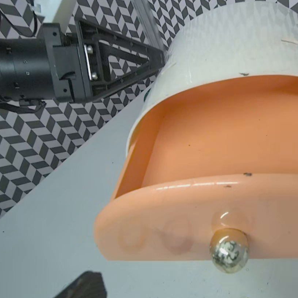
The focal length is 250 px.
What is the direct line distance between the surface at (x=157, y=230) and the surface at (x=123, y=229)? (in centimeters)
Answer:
2 cm
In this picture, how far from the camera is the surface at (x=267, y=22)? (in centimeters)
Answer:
21 cm
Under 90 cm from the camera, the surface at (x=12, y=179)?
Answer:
yes
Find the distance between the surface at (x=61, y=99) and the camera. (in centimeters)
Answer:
25 cm
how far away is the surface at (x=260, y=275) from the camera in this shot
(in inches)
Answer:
12 in
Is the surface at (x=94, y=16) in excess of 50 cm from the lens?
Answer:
yes
